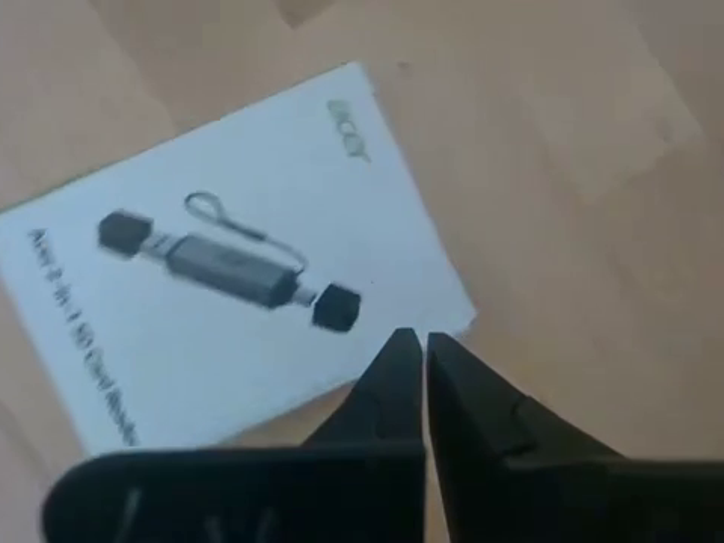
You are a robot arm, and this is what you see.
From the camera, how far is point [404, 230]?
A. 5.5 inches
B. 10.3 inches
A
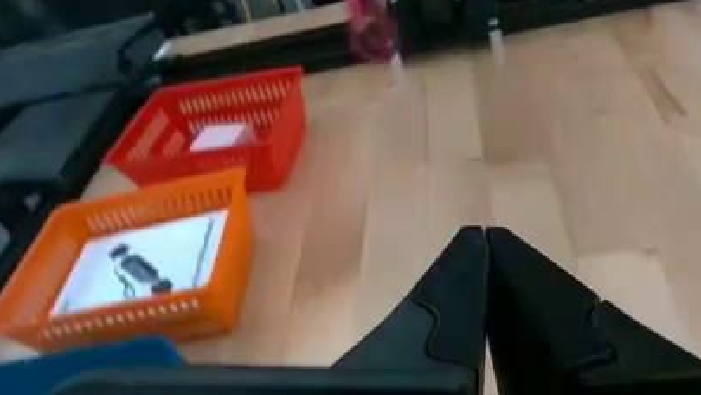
From the camera, how far is point [611, 207]?
A. 7.3 inches
B. 3.8 inches
C. 14.2 inches
C
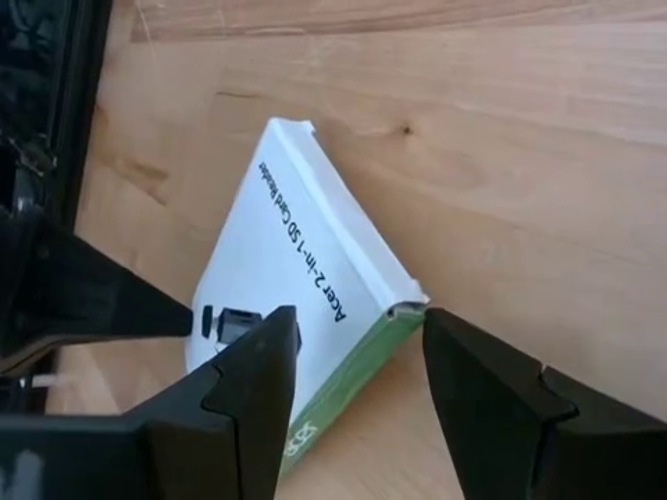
From the camera, how far is point [400, 225]?
A. 3.2 inches
B. 8.5 inches
C. 5.2 inches
C
